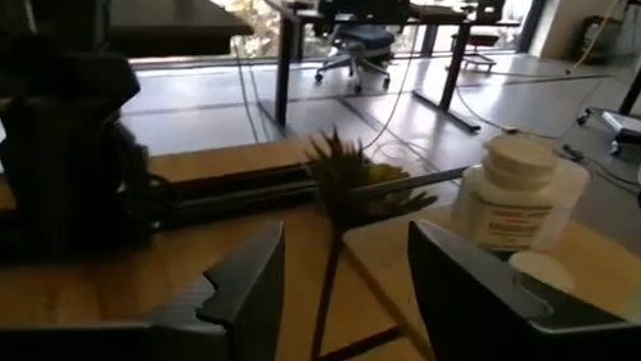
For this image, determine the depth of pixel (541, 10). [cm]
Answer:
Somewhere near 474.8cm.
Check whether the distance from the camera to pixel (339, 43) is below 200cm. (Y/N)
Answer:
N.
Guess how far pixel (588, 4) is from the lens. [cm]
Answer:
465.4cm.
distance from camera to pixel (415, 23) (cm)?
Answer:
The depth is 228.9cm.
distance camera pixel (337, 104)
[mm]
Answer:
3062mm from the camera.
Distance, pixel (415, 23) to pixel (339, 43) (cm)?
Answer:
About 108.0cm apart.
